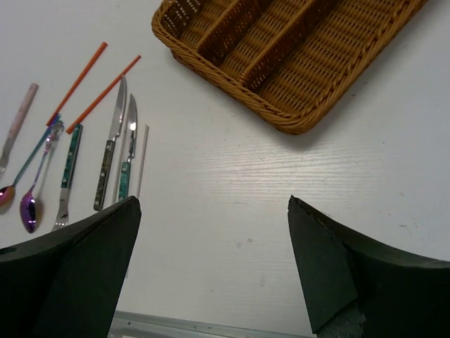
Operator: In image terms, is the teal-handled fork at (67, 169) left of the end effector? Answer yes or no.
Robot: Yes
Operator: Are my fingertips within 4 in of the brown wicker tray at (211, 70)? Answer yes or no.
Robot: No
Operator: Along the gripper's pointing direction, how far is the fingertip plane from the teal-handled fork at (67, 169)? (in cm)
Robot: Around 21.2 cm
